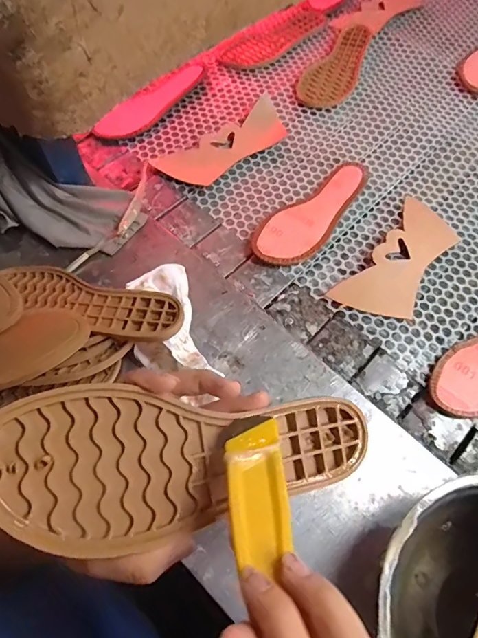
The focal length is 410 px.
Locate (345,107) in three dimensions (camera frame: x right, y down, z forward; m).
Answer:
(0.169, -0.336, 0.653)

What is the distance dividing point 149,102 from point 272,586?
684 millimetres

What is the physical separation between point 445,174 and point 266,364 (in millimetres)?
417

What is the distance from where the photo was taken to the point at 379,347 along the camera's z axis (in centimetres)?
48.5

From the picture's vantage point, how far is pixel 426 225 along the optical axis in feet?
1.840

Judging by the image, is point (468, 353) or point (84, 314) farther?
point (468, 353)

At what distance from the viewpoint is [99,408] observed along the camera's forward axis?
8.90 inches

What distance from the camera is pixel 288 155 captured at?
0.616 meters

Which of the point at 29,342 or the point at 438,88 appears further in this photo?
the point at 438,88

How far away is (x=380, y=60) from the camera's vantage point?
70.0 centimetres

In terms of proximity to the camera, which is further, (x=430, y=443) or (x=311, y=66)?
(x=311, y=66)

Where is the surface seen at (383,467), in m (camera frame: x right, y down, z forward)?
(0.142, 0.145, 0.402)

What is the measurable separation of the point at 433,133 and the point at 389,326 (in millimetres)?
356

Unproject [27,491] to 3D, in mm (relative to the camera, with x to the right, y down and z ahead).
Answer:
(-107, 87, 207)

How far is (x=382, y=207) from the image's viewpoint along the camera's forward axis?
58.1cm

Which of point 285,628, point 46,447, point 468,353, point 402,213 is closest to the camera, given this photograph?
point 285,628

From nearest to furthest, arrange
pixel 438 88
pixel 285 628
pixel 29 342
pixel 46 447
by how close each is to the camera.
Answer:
1. pixel 285 628
2. pixel 46 447
3. pixel 29 342
4. pixel 438 88

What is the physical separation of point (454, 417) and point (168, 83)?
0.634 metres

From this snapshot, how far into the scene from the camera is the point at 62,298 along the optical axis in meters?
0.440

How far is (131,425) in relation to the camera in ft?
0.758

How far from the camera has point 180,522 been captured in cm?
22.7

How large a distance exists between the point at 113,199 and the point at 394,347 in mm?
391

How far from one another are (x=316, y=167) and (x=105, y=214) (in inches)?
12.29
